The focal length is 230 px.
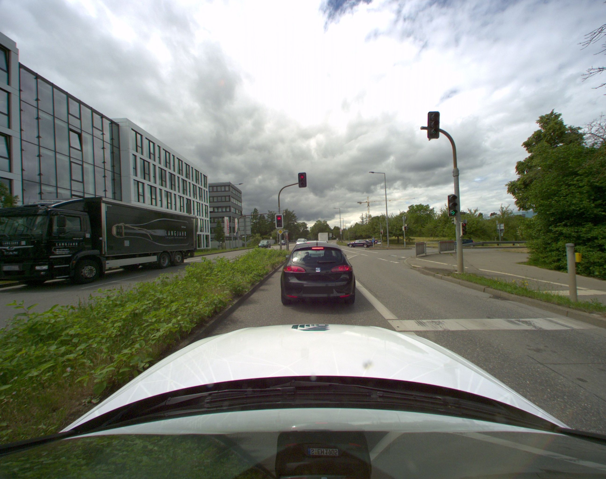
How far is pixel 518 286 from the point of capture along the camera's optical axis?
6268 millimetres

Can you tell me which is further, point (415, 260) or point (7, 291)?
point (415, 260)

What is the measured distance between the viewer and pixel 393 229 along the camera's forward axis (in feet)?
149

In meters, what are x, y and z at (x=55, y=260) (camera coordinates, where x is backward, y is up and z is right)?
(-8.15, -0.80, -9.05)

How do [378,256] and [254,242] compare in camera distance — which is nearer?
[378,256]

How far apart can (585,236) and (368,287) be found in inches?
342

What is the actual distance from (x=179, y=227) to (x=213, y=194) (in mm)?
63582

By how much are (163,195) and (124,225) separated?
3198cm

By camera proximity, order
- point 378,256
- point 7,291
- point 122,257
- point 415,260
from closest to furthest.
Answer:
point 7,291
point 122,257
point 415,260
point 378,256

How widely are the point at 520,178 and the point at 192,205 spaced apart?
5115 centimetres

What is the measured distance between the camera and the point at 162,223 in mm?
13298

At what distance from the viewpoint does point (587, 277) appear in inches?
323

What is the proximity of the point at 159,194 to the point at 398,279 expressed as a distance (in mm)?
41014

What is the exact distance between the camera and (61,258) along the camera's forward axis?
8.24m

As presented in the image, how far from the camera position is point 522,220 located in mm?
11909

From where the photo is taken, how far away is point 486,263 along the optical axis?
40.6ft

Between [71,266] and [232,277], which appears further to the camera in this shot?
[71,266]

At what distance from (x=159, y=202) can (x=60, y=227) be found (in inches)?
1240

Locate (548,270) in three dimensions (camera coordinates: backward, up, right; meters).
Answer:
(-9.67, -1.37, 10.28)

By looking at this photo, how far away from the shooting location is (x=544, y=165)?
999 centimetres

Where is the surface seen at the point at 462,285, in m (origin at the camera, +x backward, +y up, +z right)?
(-7.02, -1.45, 4.80)

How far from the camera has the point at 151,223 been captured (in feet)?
40.7

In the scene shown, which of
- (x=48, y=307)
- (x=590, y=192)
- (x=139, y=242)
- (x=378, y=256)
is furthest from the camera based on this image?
(x=378, y=256)
